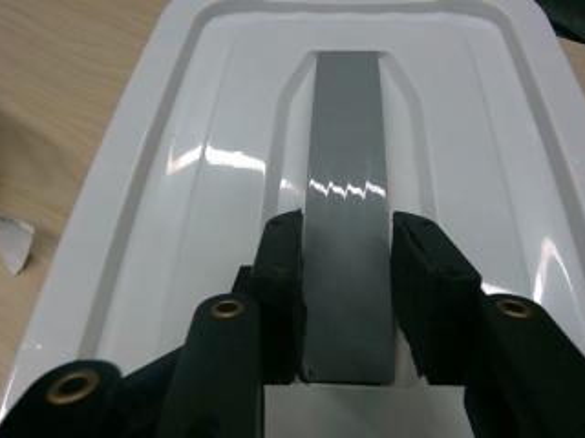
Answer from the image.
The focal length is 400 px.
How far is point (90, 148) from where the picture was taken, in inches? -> 12.6
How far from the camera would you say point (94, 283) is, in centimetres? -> 14.1
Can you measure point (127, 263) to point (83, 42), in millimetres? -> 325
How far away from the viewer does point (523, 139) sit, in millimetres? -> 176
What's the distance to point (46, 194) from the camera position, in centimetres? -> 30.0
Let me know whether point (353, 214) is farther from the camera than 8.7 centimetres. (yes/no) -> yes
